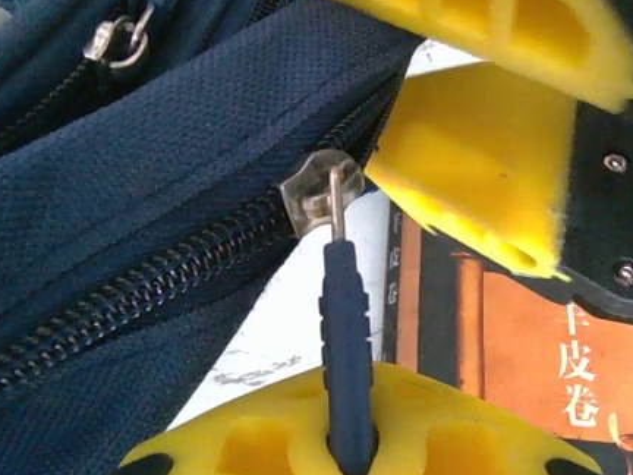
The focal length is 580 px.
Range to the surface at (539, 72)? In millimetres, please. approximately 66 mm
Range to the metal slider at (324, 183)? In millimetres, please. approximately 88 mm
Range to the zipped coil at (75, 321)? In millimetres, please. approximately 83 mm
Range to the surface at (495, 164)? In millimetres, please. approximately 124 mm
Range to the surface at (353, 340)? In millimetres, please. approximately 70 mm
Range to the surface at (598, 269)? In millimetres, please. approximately 110 mm
